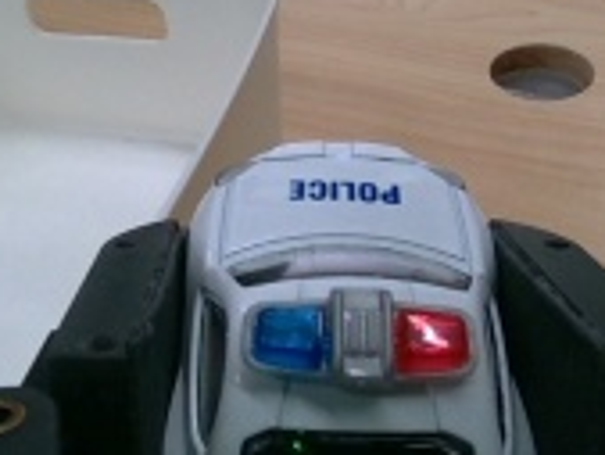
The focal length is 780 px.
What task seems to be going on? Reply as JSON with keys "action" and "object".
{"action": "grasping", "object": "toy car"}

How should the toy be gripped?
Grip it gently by its two sides, keeping pressure off the raised lights on its roof.

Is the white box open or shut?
The white box is open at the top.

How far back from the lens is the point at x=313, y=91?
about 39.9 centimetres

Camera-to-toy police car at x=345, y=403 range?
about 8.1 centimetres

